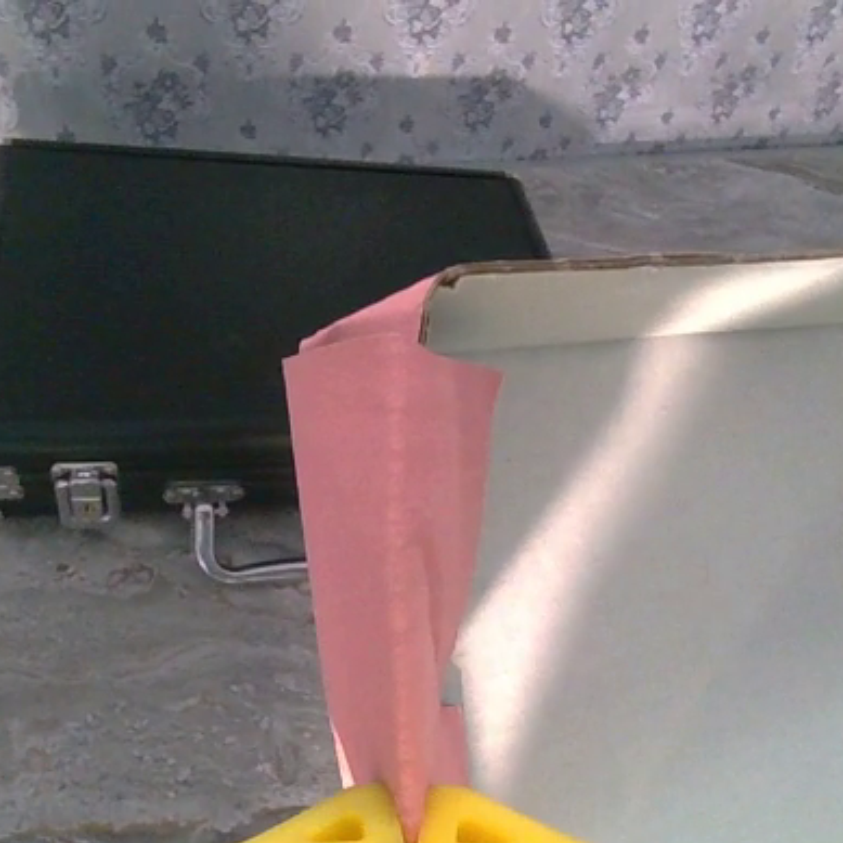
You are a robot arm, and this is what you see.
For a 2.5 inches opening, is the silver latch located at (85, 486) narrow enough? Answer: yes
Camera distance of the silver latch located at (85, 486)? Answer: approx. 14.0 inches
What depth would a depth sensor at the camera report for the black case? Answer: approx. 15.6 inches
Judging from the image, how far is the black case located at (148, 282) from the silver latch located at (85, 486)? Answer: approx. 4.2 inches
